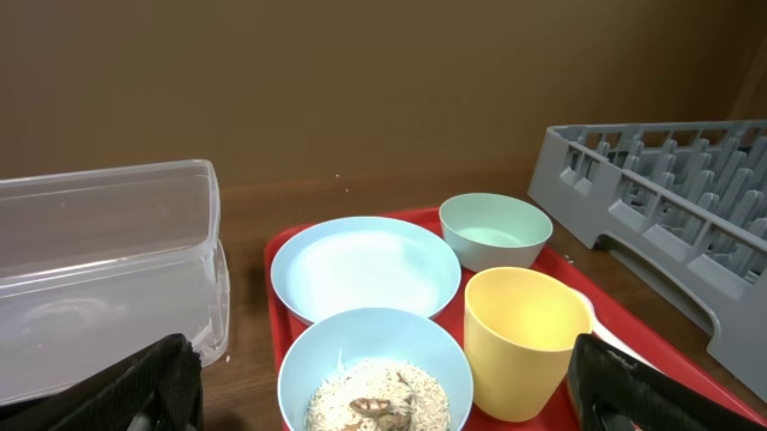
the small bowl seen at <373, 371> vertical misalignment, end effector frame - down: 6 in
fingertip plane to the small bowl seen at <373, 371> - 5 in
